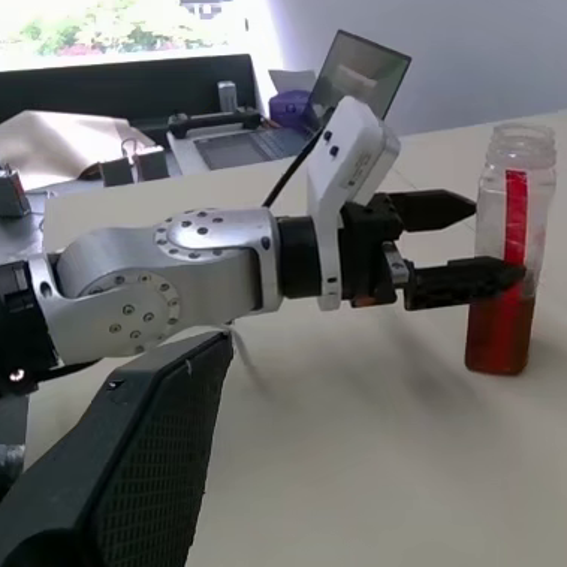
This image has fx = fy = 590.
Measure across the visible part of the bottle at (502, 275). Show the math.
True size ~ 15.0 cm
Edge pixels: (487, 373), (526, 126)
Apparent size = sqrt((526 - 487)**2 + (373 - 126)**2) = 250 px
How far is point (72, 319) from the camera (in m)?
0.27
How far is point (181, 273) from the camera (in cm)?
28.5
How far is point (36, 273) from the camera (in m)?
0.28
